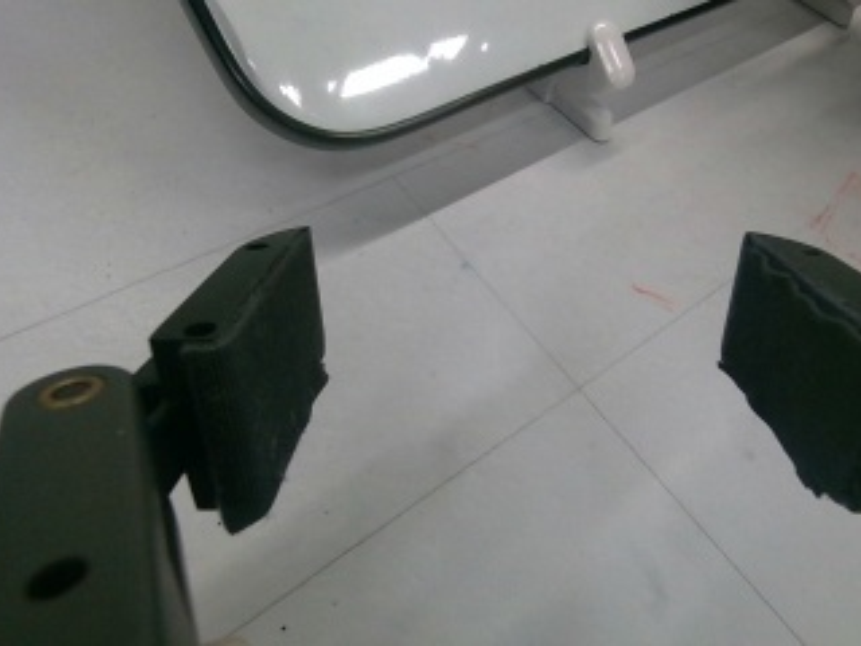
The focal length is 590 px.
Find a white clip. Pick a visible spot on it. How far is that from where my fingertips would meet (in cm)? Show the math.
Where the fingertips would meet: at (515, 298), depth: about 10.8 cm
White clip: at (574, 90), depth: about 20.9 cm
Ahead = object depth - fingertip depth = 20.9 - 10.8 = 10.1 cm
Right of the fingertips: about 2.6 cm
Down from the fingertips: about -7.9 cm
Straight-line distance = sqrt(ahead^2 + right^2 + down^2) = sqrt(10.1^2 + 2.6^2 + (-7.9)^2) = 13.1 cm
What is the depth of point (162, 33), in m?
0.220
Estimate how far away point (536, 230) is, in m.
0.189
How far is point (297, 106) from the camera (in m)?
0.148
